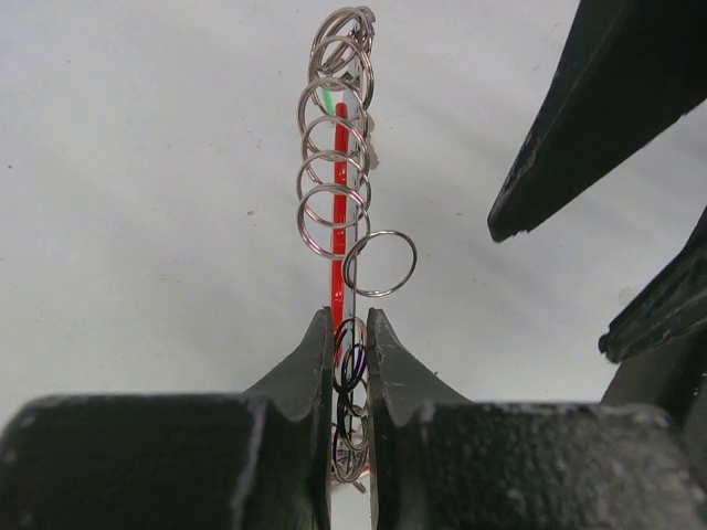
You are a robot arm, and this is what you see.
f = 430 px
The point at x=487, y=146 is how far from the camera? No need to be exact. 13 inches
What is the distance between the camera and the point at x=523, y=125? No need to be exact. 13 inches
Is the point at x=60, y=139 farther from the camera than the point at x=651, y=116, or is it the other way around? the point at x=60, y=139
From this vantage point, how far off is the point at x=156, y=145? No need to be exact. 13 inches
